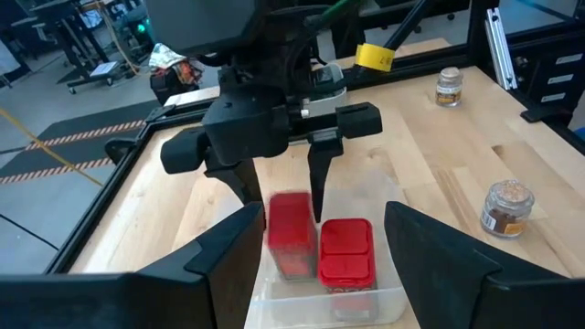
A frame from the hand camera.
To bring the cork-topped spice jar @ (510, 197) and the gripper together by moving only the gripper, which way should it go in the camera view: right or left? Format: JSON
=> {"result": "right"}
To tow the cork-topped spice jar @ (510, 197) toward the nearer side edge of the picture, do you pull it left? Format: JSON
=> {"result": "no"}
